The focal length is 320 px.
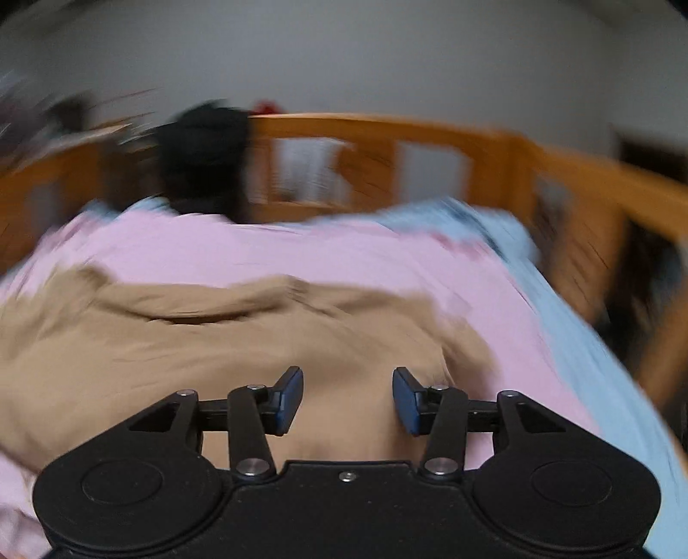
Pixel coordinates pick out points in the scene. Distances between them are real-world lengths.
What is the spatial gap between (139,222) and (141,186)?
508 mm

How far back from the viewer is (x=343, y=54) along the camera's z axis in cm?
171.3

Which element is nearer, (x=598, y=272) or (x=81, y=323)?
(x=81, y=323)

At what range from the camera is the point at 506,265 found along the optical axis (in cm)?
51.8

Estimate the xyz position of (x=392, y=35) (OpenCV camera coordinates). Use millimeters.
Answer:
(297, -1796, 1616)

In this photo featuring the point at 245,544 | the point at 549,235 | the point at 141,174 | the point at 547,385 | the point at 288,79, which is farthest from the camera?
the point at 288,79

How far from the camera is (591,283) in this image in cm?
40.0

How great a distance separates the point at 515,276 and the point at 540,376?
0.819 feet

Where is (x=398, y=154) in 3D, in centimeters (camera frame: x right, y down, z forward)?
(10.8, -31.4, 64.0)

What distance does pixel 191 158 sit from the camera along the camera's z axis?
32.59 inches

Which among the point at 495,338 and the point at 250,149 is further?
the point at 250,149

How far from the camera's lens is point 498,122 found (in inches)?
73.19

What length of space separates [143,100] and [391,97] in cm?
196.8

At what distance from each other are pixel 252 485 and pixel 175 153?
1125 millimetres

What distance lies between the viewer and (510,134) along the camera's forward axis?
0.56 metres

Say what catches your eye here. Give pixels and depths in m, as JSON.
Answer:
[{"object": "light blue sheet", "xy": [594, 344], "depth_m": 0.347}]

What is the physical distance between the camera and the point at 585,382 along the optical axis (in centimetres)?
28.7

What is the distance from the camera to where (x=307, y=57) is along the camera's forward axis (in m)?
1.73
